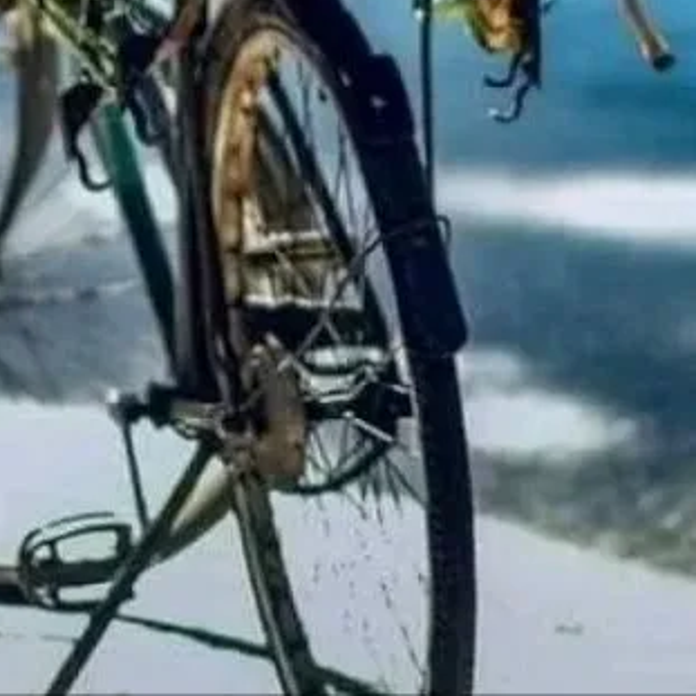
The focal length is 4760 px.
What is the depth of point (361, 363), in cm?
414.1
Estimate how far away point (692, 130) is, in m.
4.452
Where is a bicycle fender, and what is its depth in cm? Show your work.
Location: (408, 213)
Edge pixels: (370, 59), (444, 354)
Size in the image = √((444 − 370)² + (354 − 59)²) = 304 px
Actual size ≈ 25.5 cm
Distance = focal length × actual size / size in the image = 4760 × 25.5 / 304 = 399.3 cm
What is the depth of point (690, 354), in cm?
442.9
